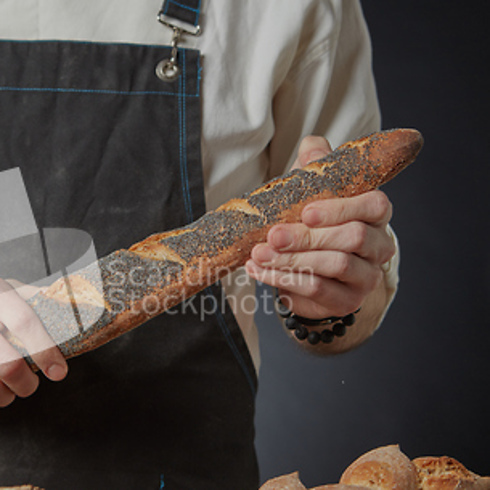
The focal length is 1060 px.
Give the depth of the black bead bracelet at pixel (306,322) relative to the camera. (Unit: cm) 101.4 cm
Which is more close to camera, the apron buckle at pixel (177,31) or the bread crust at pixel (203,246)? The bread crust
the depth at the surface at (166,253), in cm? 89.0 cm
